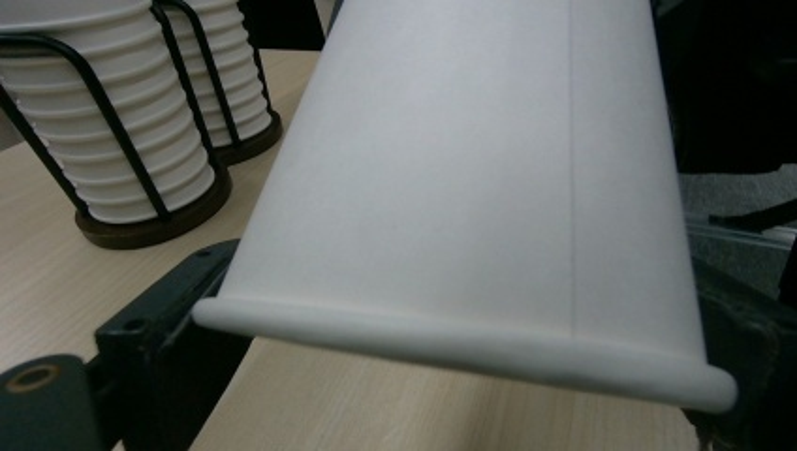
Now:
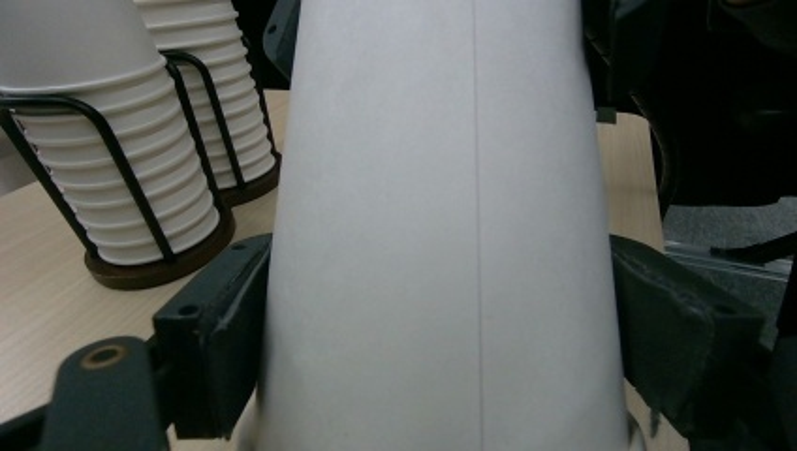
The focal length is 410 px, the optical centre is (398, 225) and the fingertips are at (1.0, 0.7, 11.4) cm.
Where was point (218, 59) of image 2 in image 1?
[208, 5]
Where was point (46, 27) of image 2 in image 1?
out of view
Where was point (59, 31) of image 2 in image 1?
out of view
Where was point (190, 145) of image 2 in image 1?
[181, 97]
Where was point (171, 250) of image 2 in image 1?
[166, 208]
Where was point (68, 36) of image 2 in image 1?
out of view
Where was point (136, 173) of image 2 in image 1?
[124, 124]
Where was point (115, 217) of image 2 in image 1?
[104, 171]
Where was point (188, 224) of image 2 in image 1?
[183, 181]
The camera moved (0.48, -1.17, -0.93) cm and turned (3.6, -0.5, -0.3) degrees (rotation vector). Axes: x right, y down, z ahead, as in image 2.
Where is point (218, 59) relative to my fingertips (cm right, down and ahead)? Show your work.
Match in image 1: (208, 5)
Lens distortion: small
Corrected for the turn = (208, 5) rotated by (-3.6, 0.5, 0.3) degrees = (219, 37)
Disparity in y = 37 - 59 = -22 px
Pixels from centre = 37 - 225 = -188 px
Depth = (focal length × move down - pixels from centre × move ahead) / disparity = (410 × (-1.17) - (-188) × (-0.93)) / (-22) = (-479.7 - 174.84) / (-22) = -654.54 / (-22) = 29.8 cm
Right of the camera ≈ -13.2 cm
Down from the camera ≈ -12.2 cm
Offset = (right, down, depth) - fingertips = (-13.2, -12.2, 29.8) - (1.0, 0.7, 11.4) = (-14.2, -12.9, 18.4) cm
Between the fingers? no
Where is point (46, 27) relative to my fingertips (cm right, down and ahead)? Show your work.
Match in image 1: out of view, so can't triangulate
Depth ≈ 19.7 cm
Right of the camera ≈ -17.1 cm
Down from the camera ≈ -9.6 cm
Offset = (right, down, depth) - fingertips = (-17.1, -9.6, 19.7) - (1.0, 0.7, 11.4) = (-18.1, -10.3, 8.3) cm
Between the fingers? no
